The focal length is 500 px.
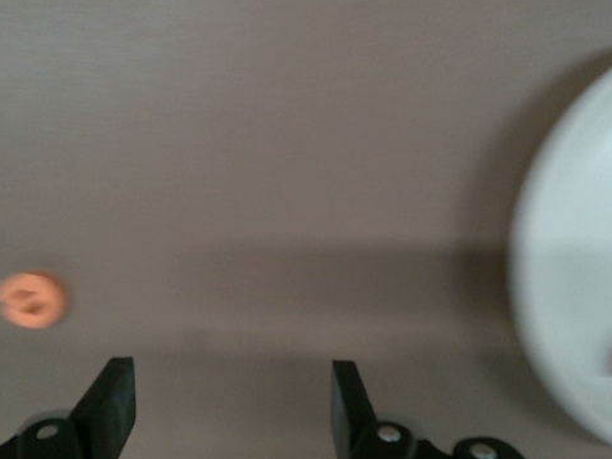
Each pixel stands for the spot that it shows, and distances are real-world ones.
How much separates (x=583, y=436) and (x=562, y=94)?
0.168 meters

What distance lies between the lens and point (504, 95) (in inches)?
9.10

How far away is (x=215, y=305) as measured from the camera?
23.6 cm

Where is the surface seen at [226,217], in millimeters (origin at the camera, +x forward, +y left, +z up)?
(230, 37, 5)

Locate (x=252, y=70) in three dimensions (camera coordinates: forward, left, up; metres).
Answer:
(0.220, 0.024, 0.072)

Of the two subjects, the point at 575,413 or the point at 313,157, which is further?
the point at 575,413

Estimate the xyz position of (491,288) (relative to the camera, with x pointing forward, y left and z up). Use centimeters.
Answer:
(24.5, -8.8, -2.8)

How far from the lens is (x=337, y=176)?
0.231 metres

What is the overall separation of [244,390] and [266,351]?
22 millimetres

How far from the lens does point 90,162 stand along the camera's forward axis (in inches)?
8.68

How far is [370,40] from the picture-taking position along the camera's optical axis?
0.730 ft

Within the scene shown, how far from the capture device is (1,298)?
0.738 feet

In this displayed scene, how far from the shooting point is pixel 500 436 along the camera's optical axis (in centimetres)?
25.8

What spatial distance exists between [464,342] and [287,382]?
0.088 m

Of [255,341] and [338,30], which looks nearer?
[338,30]

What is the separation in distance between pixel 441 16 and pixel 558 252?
4.72 inches

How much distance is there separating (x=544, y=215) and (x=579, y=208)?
0.065ft

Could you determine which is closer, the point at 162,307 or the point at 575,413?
the point at 162,307

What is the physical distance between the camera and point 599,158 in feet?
0.755

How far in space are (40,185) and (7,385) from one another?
100mm

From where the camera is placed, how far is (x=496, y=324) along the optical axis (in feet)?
0.816
